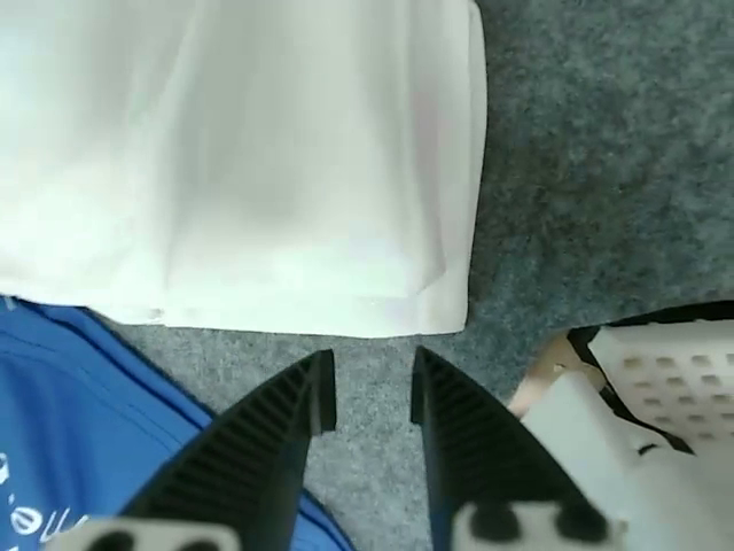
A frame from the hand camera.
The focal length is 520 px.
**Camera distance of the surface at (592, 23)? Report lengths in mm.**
147 mm.

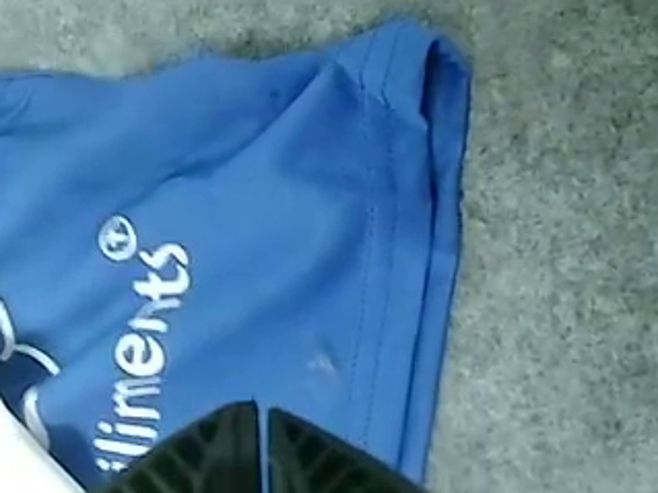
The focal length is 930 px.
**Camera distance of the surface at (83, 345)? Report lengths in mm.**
279 mm.

